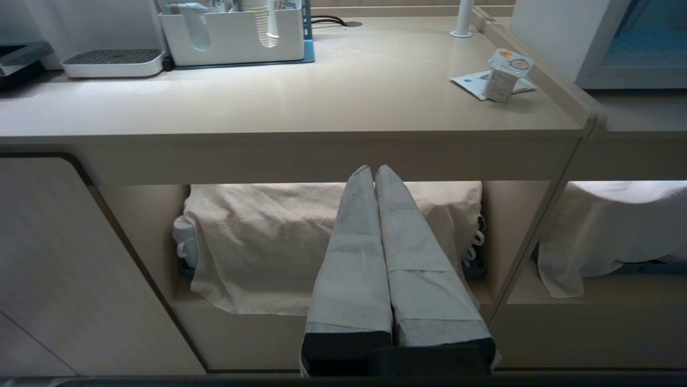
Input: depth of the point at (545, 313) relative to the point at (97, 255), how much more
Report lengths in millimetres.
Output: 179
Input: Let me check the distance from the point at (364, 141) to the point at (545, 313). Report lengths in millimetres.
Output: 714
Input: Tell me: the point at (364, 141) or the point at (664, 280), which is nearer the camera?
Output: point at (364, 141)
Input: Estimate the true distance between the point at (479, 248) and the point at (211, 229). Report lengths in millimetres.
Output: 666
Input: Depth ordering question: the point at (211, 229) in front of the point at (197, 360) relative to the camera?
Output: Yes.
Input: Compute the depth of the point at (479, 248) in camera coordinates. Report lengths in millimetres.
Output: 884
